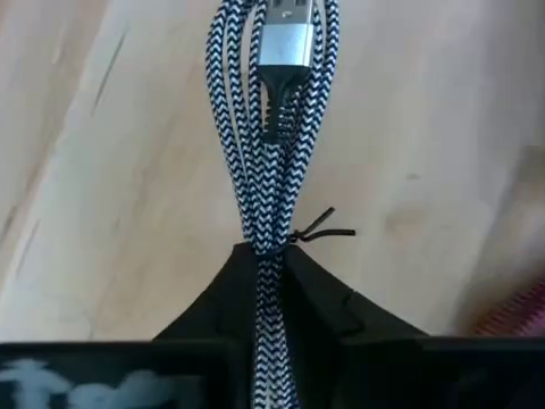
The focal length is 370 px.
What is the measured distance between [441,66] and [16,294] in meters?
0.197

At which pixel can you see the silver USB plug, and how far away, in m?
(283, 42), 0.103 m

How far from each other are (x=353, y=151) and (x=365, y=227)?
0.030m

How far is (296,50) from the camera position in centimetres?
10.2

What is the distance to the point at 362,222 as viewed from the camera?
0.484ft

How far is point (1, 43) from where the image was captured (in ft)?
0.490

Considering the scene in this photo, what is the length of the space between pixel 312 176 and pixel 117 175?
8.0 cm

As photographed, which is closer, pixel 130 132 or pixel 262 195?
pixel 262 195

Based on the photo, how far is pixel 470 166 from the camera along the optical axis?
0.485ft

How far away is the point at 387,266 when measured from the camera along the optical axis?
14.7 cm

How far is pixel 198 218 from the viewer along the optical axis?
5.82 inches

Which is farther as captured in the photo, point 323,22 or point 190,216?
point 190,216

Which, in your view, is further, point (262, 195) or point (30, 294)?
point (30, 294)

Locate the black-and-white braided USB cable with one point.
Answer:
(268, 125)

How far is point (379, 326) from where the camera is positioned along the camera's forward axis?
0.207 ft

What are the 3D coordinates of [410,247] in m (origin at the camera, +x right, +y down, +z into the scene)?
(0.053, 0.016, 0.147)

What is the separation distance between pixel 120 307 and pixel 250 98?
3.97 inches

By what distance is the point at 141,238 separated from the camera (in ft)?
0.485

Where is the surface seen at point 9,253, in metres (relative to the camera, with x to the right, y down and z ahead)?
(-0.113, 0.021, 0.148)
